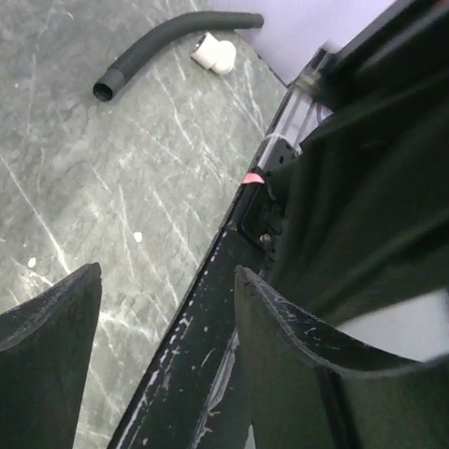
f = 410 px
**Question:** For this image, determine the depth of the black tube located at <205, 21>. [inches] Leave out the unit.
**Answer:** 22.3

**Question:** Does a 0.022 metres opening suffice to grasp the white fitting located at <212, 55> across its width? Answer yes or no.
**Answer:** No

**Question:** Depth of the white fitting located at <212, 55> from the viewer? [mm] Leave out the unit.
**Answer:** 539

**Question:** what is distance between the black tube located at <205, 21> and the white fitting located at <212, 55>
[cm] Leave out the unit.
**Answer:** 6.7

